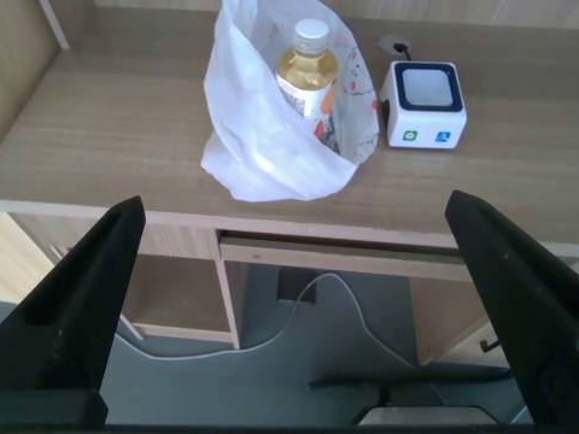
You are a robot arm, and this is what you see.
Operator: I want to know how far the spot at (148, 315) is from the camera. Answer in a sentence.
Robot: The spot at (148, 315) is at a depth of 980 mm.
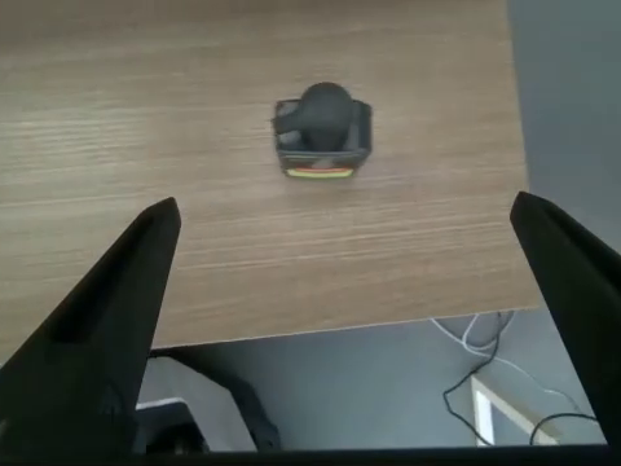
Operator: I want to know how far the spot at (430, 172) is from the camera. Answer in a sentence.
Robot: The spot at (430, 172) is at a depth of 354 mm.
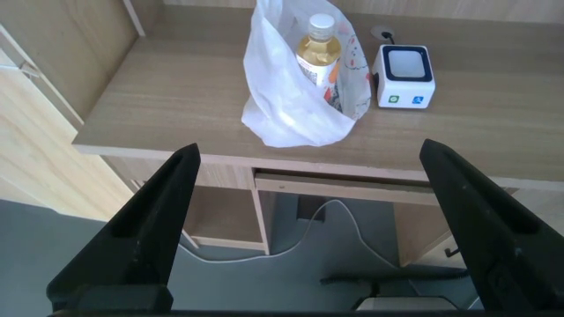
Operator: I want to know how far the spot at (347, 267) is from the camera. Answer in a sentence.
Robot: The spot at (347, 267) is at a depth of 1063 mm.
